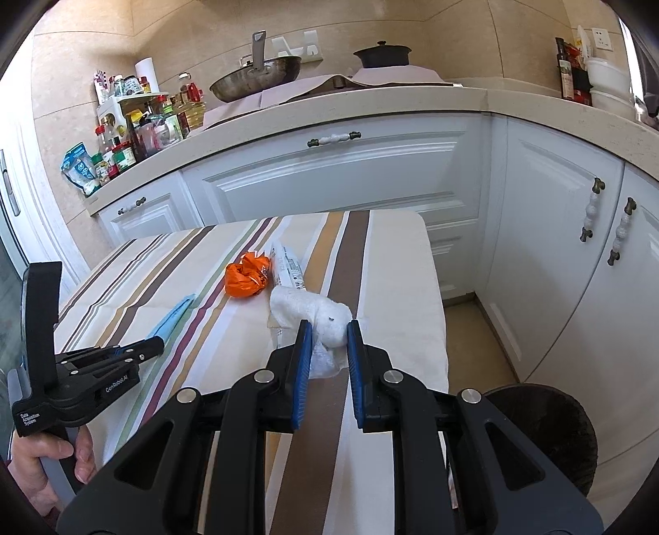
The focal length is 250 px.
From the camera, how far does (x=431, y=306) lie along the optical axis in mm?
198

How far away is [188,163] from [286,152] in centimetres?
25.0

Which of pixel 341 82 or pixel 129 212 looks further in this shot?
pixel 129 212

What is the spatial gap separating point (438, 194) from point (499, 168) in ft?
0.625

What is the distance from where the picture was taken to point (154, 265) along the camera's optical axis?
0.370m

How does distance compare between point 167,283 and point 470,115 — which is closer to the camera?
point 167,283

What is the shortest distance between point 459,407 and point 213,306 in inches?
9.94

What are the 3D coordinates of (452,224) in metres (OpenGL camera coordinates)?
(0.350, 0.119, -0.665)

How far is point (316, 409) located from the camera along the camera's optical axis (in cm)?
14.7

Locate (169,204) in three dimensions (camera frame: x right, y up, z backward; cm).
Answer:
(-43.2, 16.5, -56.9)

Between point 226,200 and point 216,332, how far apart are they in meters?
0.469

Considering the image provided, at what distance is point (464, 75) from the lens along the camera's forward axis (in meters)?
0.622

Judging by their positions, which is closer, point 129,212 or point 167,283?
point 167,283

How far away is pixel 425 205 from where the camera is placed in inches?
24.76

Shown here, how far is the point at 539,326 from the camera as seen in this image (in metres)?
0.453

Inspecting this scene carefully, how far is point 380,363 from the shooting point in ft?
0.289

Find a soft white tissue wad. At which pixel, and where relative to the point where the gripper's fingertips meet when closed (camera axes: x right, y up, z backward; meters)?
(317, 315), offset (-0.008, 0.010, -0.003)

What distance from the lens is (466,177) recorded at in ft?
1.888
